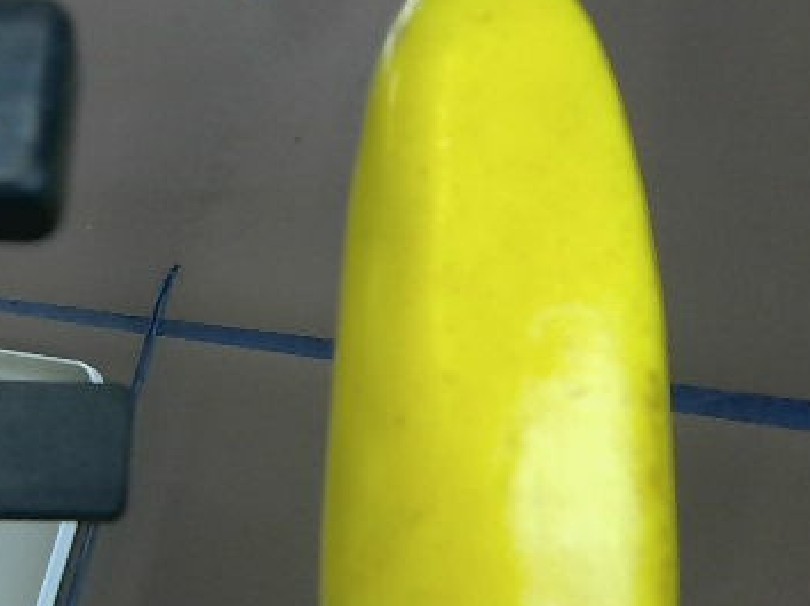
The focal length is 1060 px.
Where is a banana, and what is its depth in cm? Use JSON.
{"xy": [502, 552], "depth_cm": 9.6}
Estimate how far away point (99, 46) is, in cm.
74.4
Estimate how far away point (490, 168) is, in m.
0.109
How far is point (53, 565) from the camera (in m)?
0.577
